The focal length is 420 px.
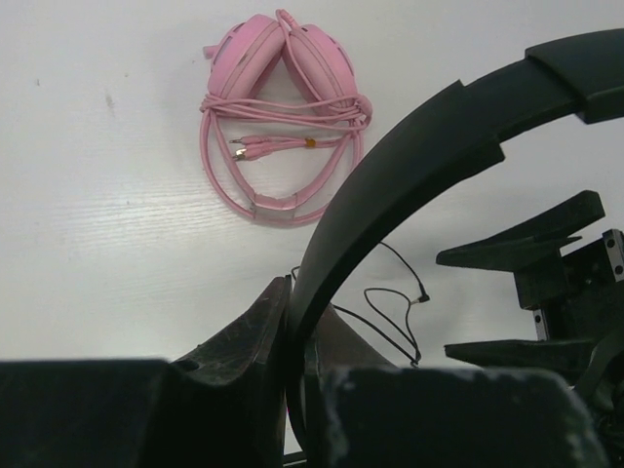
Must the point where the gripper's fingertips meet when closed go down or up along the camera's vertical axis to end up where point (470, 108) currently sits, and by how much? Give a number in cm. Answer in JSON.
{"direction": "up", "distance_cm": 3.8}

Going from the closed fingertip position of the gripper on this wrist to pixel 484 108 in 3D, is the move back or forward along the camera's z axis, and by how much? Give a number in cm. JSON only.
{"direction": "back", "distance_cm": 8.3}

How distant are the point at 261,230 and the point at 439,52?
0.325 metres

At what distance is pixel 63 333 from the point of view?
1.490 feet

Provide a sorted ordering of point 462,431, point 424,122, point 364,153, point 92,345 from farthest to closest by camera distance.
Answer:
point 364,153, point 92,345, point 424,122, point 462,431

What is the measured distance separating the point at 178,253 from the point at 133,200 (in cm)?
7.7

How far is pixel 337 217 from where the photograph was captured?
0.084m

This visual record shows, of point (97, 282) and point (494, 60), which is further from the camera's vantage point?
point (494, 60)

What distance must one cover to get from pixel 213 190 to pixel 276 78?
0.152 meters

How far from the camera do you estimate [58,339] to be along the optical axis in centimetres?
45.3

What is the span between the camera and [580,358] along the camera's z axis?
267mm

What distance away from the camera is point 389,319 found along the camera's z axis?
1.727ft

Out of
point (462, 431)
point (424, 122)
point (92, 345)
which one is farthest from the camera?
point (92, 345)

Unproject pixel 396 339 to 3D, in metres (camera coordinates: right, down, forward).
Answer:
(0.106, 0.133, 0.527)

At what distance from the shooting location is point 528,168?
568mm

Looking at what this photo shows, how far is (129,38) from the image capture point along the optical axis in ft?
1.552

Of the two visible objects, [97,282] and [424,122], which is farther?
[97,282]

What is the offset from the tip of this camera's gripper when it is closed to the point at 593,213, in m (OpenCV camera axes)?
(0.198, -0.033, 0.140)

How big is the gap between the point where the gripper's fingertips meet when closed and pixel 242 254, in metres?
0.352

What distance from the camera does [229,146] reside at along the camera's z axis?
0.492 metres

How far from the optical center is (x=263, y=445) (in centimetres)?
6.6

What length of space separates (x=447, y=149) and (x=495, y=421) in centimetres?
4.5

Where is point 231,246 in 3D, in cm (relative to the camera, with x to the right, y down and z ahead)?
(-9.3, 1.4, 49.0)

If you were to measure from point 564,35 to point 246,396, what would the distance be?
0.704 metres

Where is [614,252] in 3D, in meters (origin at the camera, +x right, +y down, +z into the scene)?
(0.208, 0.012, 0.286)

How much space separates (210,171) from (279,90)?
12.8 cm

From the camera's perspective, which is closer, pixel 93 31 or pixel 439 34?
pixel 93 31
